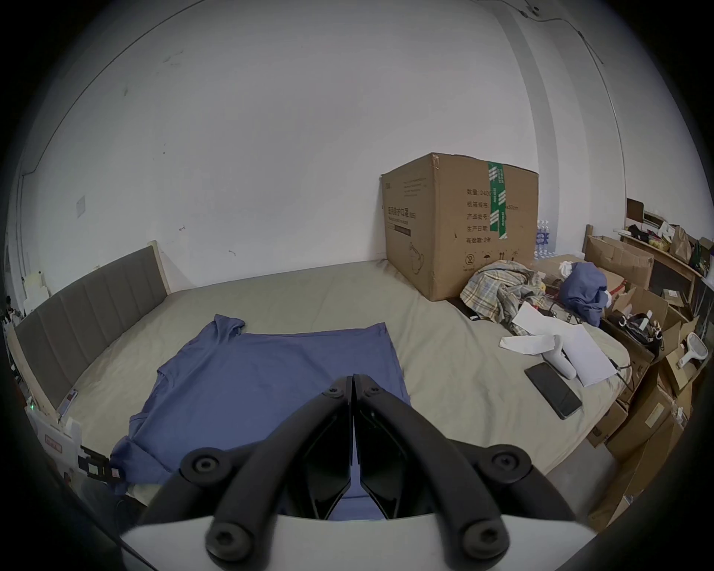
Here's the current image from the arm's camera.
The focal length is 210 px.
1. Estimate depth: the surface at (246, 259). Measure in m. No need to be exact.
1.15 metres
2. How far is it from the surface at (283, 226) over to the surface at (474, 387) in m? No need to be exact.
1.14 metres
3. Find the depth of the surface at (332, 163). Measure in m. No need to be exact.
1.03 metres
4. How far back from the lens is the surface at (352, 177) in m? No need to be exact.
1.07 metres
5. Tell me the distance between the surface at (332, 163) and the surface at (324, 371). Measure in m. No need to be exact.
1.04 metres
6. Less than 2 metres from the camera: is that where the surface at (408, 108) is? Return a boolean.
True
